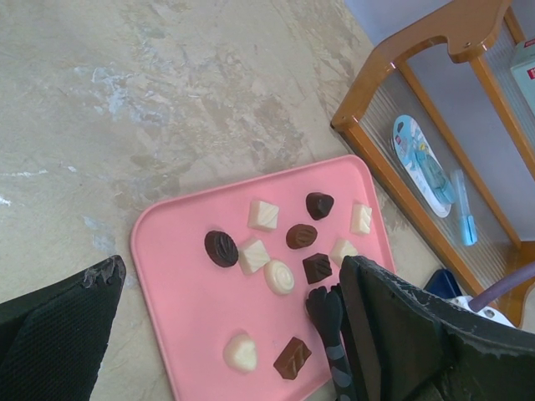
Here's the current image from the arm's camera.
Looking at the image, how far left or right of the fingertips is the chocolate near (x=288, y=363) in cm?
3.6 centimetres right
Looking at the image, how far left or right of the fingertips is the pink tray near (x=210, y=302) in cm?
3.5 centimetres left
After a 12 centimetres push forward along its pointing axis, is the end effector still shy of the pink tray? Reply YES or NO.
NO
